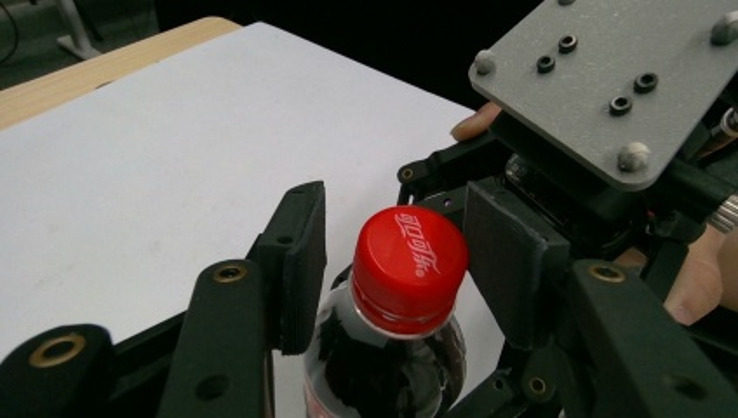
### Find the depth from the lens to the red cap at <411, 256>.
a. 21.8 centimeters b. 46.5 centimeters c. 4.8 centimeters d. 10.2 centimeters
d

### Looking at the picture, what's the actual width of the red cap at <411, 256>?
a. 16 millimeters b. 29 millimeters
b

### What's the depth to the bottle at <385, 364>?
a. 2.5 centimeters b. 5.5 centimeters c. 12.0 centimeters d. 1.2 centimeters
c

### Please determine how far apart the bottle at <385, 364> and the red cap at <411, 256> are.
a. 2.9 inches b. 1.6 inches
b

